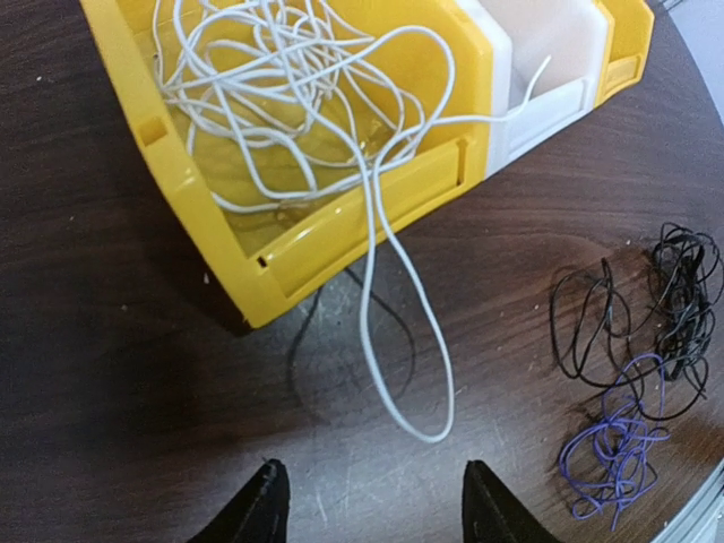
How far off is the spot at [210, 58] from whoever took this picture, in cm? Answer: 16.0 cm
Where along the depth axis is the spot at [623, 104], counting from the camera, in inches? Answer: 10.9 in
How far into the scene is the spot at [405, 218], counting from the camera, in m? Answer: 0.148 m
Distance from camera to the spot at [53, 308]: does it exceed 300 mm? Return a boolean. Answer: false
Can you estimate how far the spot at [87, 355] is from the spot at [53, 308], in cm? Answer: 2.7 cm
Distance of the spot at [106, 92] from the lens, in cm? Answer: 14.3 cm
